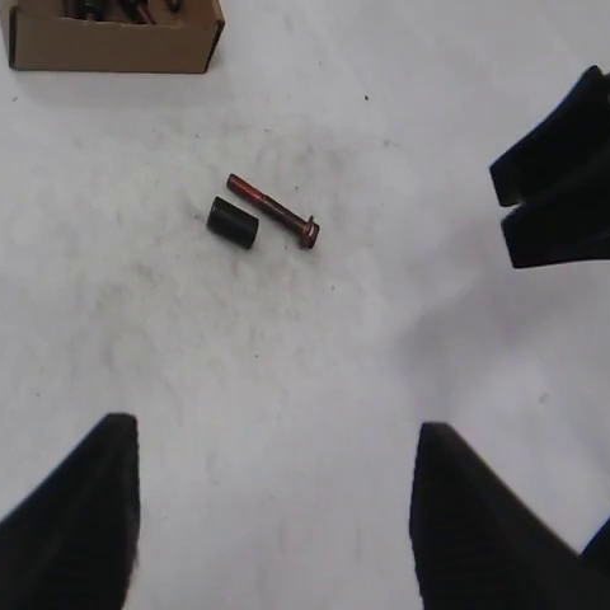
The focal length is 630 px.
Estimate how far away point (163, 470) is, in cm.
29.0
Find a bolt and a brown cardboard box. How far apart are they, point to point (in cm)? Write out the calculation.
Bolt: pixel (306, 229), depth: about 36.2 cm
Brown cardboard box: pixel (45, 38), depth: about 34.0 cm
Offset in the image plane: about 17.4 cm
Depth offset = 36.2 - 34.0 = 2.2 cm
Total distance = sqrt(offset in the image plane^2 + depth offset^2) = sqrt(17.4^2 + 2.2^2) = 17.5 cm
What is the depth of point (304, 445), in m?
0.325
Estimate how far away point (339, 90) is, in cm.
46.5
